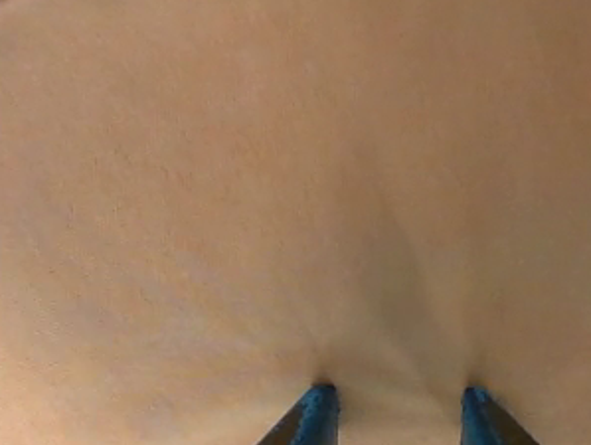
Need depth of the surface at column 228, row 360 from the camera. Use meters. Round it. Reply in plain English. The depth of the surface at column 228, row 360 is 0.15 m.
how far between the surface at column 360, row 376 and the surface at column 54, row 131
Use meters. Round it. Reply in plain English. The surface at column 360, row 376 and the surface at column 54, row 131 are 0.07 m apart.
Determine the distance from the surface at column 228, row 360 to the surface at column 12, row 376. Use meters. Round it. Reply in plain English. The segment joining the surface at column 228, row 360 and the surface at column 12, row 376 has a length of 0.04 m.
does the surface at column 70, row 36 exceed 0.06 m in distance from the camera Yep
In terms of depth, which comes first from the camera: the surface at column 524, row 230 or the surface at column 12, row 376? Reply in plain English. Comparing how far the surface at column 524, row 230 and the surface at column 12, row 376 are from the camera, the nearer is the surface at column 524, row 230.
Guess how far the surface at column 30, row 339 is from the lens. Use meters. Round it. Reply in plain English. The estimated depth of the surface at column 30, row 339 from the camera is 0.16 m.
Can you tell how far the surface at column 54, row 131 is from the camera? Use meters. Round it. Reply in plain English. Looking through the camera, the surface at column 54, row 131 is about 0.14 m away.
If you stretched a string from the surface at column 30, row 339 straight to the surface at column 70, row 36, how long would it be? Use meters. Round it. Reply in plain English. From the surface at column 30, row 339 to the surface at column 70, row 36 it is 0.06 m.
